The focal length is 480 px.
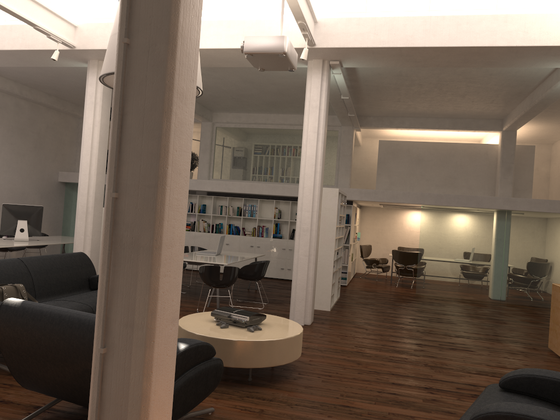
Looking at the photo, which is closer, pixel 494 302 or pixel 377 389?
pixel 377 389

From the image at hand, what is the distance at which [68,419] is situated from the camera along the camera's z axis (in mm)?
4457

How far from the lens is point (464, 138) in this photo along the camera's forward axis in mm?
17690

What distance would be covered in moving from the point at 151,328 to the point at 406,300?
36.0ft

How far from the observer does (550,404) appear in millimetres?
4078

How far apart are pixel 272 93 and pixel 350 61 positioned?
441 cm

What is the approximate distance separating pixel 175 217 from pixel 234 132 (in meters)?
13.6

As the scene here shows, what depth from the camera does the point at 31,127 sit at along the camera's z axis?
1531 centimetres

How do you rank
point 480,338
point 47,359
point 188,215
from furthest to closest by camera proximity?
point 188,215, point 480,338, point 47,359

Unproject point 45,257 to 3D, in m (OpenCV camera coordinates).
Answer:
(-3.66, 0.74, 7.55)

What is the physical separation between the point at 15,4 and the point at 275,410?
7.61m

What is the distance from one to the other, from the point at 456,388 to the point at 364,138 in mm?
14048

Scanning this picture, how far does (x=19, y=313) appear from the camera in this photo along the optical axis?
13.1ft

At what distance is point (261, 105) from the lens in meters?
14.8

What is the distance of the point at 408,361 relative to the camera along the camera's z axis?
23.6ft

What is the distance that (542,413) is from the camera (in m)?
3.25

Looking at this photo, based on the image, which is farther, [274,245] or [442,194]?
[274,245]

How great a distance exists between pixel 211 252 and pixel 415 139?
10.4m

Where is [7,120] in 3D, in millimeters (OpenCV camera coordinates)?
(-8046, -2644, 14342)

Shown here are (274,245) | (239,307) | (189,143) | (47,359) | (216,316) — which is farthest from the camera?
(274,245)

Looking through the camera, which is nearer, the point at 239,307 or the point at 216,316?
the point at 216,316

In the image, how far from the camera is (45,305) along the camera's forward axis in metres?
4.02

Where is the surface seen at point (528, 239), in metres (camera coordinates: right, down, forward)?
(7.00, 0.84, 13.66)
